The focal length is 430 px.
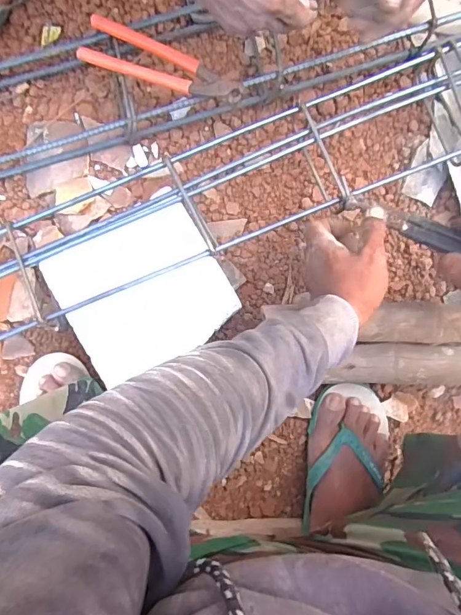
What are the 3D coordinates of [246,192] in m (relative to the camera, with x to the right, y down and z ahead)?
(0.024, -0.173, 0.642)

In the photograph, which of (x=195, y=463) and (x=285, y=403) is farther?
(x=285, y=403)

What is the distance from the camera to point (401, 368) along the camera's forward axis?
0.537 meters

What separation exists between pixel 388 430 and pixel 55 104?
0.694 metres

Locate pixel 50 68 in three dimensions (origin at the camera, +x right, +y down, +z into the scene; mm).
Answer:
(-277, -367, 655)

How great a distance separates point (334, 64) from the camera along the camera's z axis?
0.627 meters

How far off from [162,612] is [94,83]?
0.678 meters

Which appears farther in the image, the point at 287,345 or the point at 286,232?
the point at 286,232

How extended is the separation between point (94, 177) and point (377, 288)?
454 mm

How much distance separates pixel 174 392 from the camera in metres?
0.305

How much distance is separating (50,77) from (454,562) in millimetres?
764

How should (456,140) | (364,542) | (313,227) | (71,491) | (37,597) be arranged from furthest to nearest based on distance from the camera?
(456,140), (313,227), (364,542), (71,491), (37,597)

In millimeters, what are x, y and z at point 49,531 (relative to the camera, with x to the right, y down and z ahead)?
(-89, 109, 209)

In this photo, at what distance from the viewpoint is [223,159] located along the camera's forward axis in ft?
2.117

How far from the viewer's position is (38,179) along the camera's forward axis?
0.651 meters

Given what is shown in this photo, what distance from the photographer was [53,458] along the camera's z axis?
0.838 feet

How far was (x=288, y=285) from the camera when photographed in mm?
642

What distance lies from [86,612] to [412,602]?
0.510 ft

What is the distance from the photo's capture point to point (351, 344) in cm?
41.6

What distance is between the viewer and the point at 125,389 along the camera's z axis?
30.0 centimetres

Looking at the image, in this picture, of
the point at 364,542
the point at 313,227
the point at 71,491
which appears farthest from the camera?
the point at 313,227

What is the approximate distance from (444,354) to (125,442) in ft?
1.406
